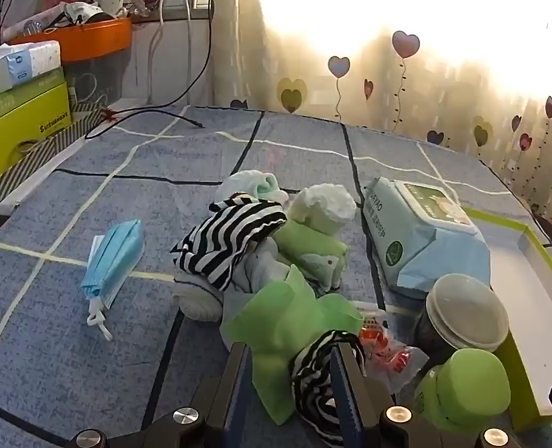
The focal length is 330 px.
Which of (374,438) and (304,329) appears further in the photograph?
(304,329)

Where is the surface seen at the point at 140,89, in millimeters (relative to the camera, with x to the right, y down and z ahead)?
(-343, -352, 740)

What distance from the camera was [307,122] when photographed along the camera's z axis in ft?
2.026

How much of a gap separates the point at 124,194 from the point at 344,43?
0.519m

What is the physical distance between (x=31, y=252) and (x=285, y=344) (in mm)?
279

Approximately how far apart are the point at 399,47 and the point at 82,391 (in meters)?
0.798

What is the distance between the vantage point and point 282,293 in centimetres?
18.5

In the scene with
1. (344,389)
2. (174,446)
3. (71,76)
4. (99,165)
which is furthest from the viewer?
(71,76)

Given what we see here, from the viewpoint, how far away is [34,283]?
243mm

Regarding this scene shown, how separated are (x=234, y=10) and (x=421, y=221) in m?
0.526

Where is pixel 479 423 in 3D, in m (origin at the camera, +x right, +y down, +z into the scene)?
(0.120, 0.112, 0.138)

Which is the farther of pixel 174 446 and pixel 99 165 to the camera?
pixel 99 165

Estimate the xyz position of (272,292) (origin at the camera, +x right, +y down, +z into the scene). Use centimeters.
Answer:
(-0.2, 3.9, 18.3)

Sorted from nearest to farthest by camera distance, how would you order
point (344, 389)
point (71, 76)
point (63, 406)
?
point (344, 389) < point (63, 406) < point (71, 76)

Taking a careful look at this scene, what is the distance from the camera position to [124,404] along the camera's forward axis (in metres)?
0.174

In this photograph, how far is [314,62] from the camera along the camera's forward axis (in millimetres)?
603

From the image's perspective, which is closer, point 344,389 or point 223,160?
point 344,389

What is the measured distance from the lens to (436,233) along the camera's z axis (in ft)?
0.826

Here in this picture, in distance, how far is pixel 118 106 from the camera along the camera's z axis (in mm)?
682

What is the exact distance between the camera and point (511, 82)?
580mm

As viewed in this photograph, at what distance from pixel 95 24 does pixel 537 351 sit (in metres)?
0.858

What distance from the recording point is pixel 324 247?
0.251 metres

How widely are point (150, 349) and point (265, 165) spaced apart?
307mm
